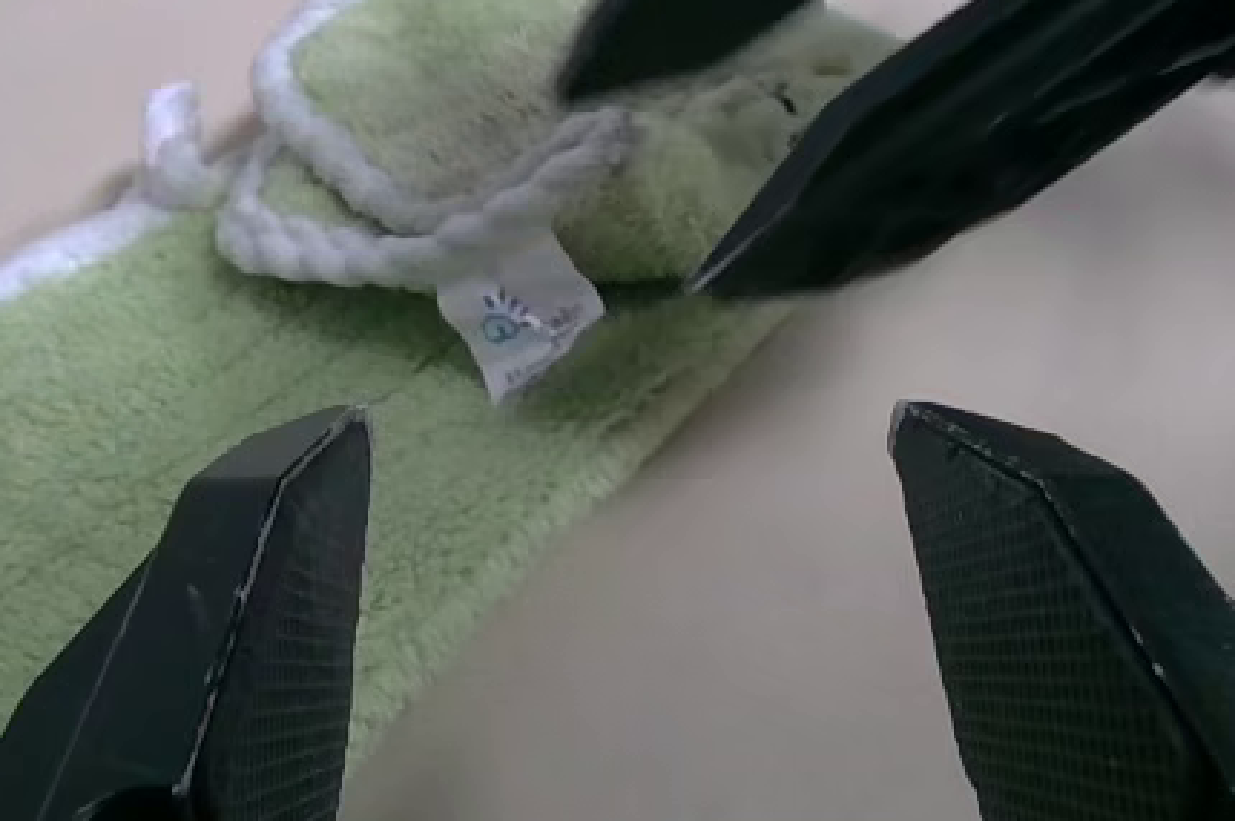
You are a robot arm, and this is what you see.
Query: Do you know how wide the small tag at 524,305 is? Give it in centimetres.
Result: 2.3 cm.
